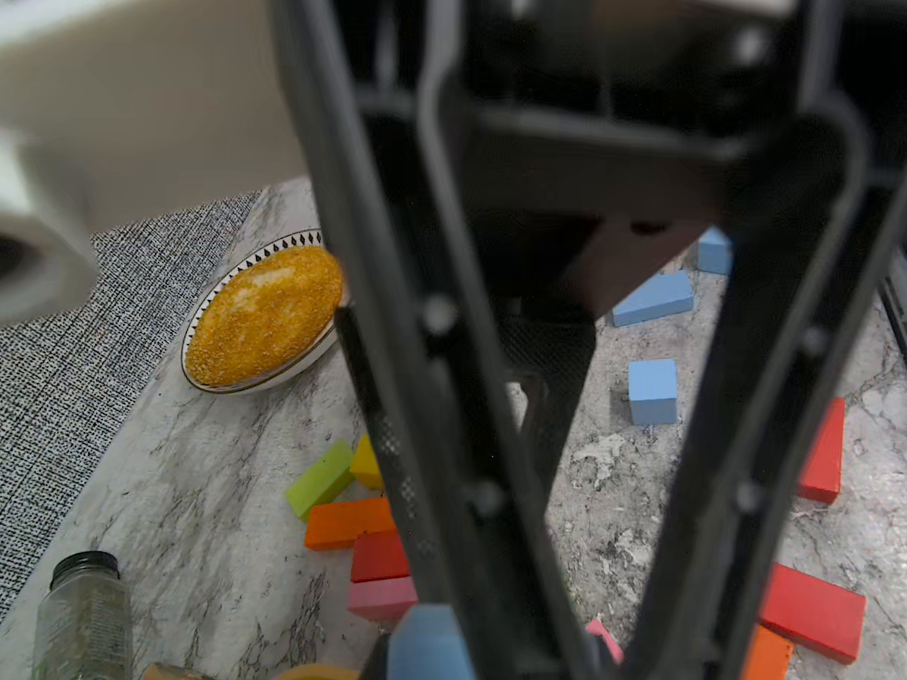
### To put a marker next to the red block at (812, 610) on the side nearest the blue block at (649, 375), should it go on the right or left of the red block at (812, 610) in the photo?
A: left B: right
A

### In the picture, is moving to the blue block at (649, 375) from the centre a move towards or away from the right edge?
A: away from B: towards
B

